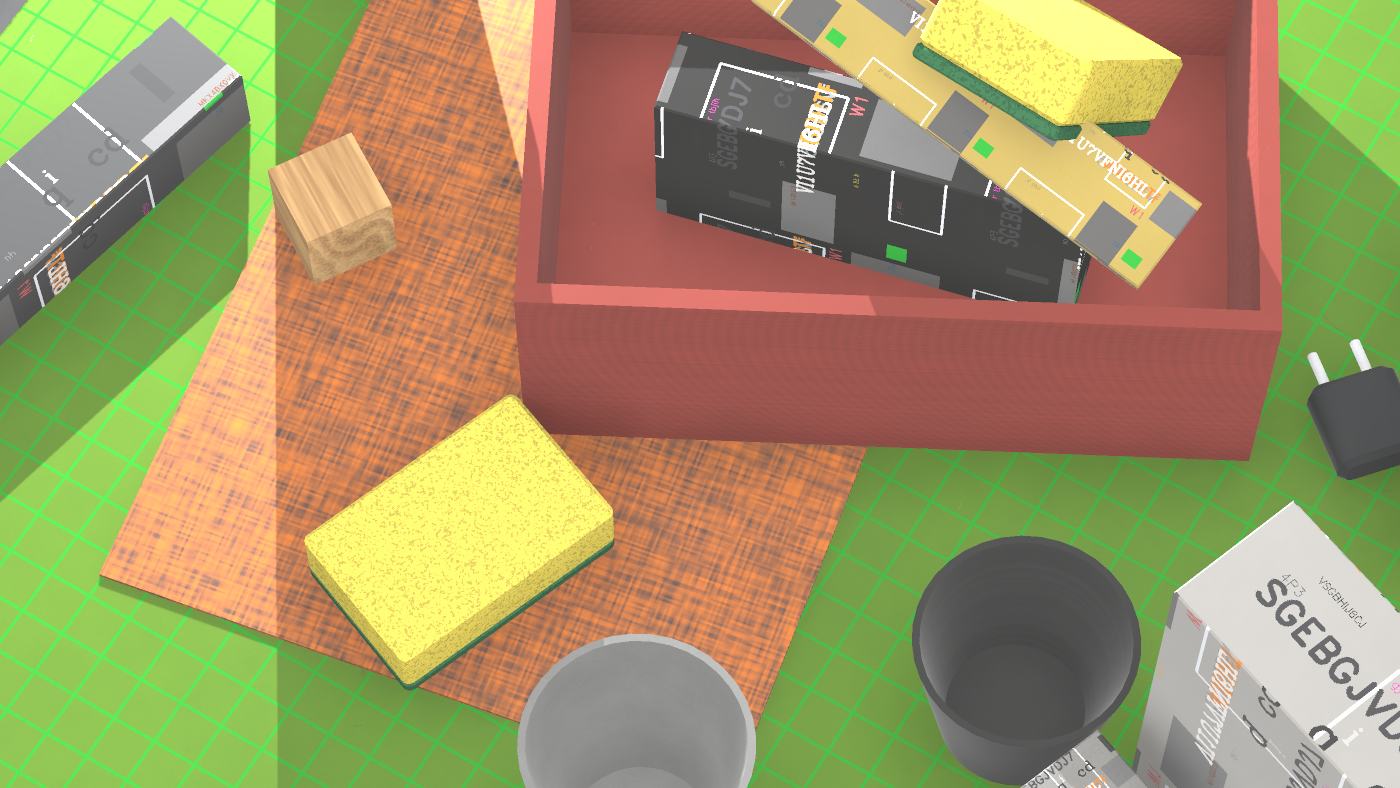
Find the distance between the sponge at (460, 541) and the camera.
I'd say 1.79 meters.
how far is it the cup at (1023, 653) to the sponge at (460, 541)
My estimate is 0.23 meters.
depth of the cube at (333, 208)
Roughly 1.85 meters from the viewpoint.
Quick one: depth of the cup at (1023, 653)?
About 1.80 meters from the camera.
